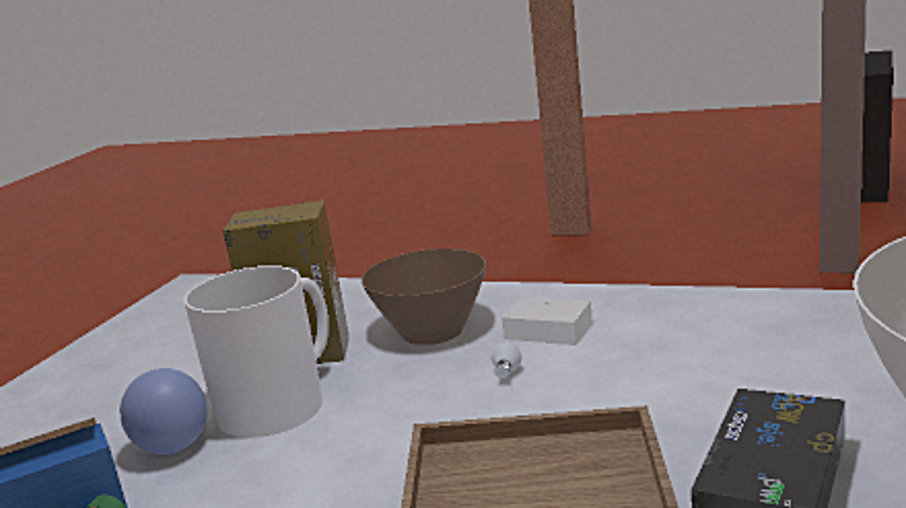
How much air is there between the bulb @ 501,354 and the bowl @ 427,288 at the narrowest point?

about 6 cm

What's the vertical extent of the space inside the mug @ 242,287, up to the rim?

about 10 cm

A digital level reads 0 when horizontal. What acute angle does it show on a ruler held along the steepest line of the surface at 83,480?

about 90°

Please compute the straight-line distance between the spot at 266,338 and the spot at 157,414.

about 10 cm

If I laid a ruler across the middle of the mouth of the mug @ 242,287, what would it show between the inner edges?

about 9 cm

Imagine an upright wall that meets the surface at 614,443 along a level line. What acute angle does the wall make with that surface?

about 90°

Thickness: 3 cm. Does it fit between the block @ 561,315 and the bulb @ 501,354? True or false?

true

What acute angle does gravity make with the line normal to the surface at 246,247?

about 90°

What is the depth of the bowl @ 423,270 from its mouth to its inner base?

about 6 cm

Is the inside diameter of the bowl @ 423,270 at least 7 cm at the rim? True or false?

true

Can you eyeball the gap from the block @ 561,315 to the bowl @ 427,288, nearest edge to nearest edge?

about 3 cm

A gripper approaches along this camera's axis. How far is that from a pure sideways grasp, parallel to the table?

about 19°

